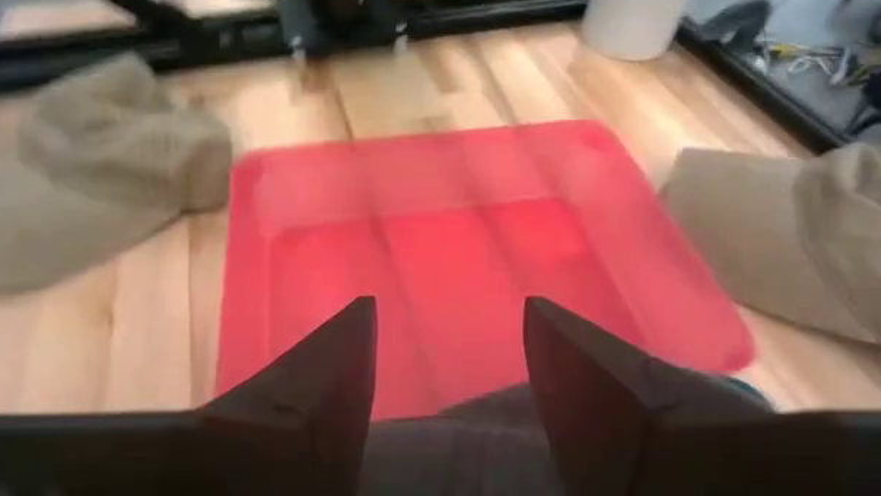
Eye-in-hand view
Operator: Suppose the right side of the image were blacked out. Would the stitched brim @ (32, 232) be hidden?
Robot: no
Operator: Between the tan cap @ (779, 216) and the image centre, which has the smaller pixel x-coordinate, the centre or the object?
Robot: the centre
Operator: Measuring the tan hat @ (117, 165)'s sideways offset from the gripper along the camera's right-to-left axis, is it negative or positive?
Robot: positive
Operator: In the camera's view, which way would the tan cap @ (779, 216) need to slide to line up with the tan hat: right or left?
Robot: left
